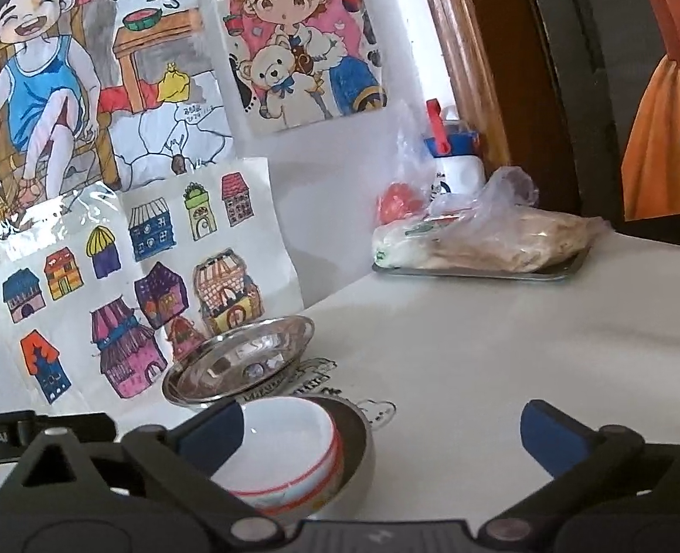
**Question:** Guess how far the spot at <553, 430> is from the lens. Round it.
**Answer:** 10 cm or so.

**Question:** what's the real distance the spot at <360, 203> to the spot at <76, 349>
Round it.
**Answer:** 44 cm or so.

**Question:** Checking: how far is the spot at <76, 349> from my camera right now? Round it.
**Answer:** Roughly 42 cm.

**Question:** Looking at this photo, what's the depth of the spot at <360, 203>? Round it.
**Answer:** Roughly 65 cm.

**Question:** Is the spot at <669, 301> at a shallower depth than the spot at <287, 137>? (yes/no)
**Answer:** yes

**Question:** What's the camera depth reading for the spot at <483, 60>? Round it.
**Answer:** That's 60 cm.

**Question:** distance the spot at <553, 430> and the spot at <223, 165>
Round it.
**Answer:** Close to 49 cm.

